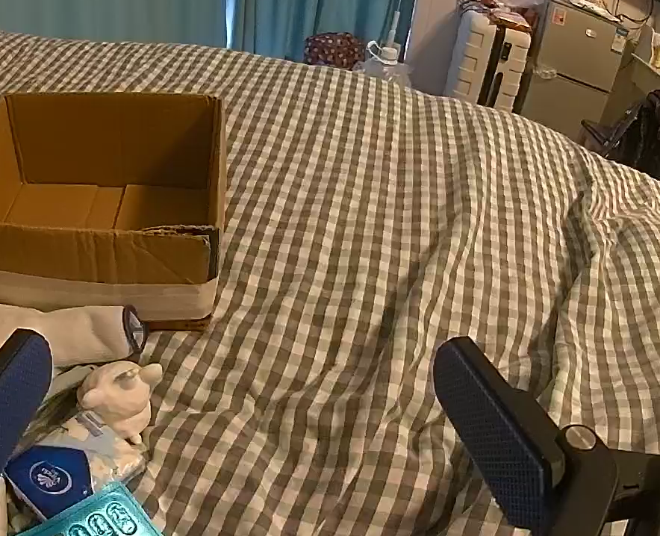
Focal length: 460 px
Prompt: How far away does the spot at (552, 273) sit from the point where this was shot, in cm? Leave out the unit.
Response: 43

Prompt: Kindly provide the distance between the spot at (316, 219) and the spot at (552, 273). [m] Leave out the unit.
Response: 0.25

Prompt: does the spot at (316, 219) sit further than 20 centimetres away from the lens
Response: yep

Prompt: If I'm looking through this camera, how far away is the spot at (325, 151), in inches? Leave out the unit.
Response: 20

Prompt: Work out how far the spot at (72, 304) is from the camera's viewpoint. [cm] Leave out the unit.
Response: 29

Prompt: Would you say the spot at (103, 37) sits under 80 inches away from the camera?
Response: yep

